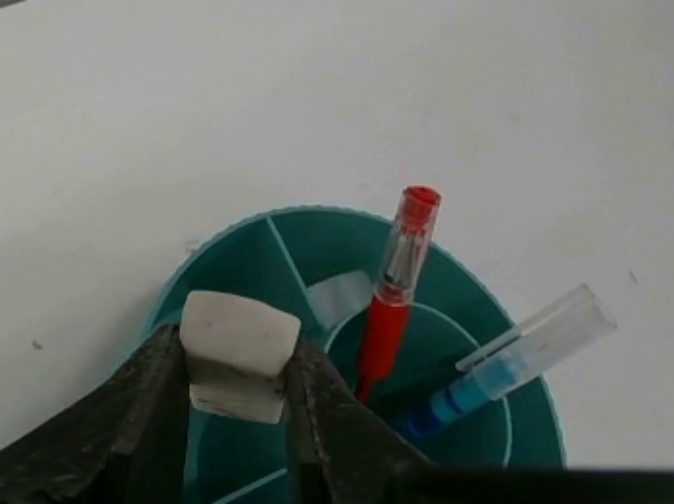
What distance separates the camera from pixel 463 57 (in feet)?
1.62

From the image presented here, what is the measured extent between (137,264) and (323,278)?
8.7 cm

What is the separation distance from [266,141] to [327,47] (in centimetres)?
8.5

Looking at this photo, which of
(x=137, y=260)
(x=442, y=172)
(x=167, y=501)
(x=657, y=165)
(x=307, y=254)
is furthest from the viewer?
(x=657, y=165)

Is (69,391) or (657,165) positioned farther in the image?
(657,165)

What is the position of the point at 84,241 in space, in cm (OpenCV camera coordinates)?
(-10.5, -0.4, 31.3)

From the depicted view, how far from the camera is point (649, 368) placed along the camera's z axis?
1.467 feet

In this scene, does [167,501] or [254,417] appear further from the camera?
[254,417]

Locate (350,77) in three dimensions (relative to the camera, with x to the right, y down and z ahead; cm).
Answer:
(0.7, -9.8, 43.5)

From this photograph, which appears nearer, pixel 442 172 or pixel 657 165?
pixel 442 172

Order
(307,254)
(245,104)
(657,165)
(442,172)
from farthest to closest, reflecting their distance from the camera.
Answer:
(657,165), (442,172), (245,104), (307,254)

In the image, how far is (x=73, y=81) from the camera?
34.4 cm

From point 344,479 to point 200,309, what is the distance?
65 mm

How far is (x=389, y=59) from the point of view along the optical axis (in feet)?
1.50

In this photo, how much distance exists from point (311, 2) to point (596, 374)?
0.858 ft

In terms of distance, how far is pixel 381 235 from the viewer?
27.1 centimetres

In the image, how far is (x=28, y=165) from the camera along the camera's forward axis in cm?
31.5

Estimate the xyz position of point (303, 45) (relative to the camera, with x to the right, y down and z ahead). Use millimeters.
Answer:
(-19, -114, 428)

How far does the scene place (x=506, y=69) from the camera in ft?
1.67

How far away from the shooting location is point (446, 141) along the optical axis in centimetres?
45.0

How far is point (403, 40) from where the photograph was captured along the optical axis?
1.549ft

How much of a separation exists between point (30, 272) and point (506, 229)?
262mm

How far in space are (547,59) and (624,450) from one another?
26.7 cm
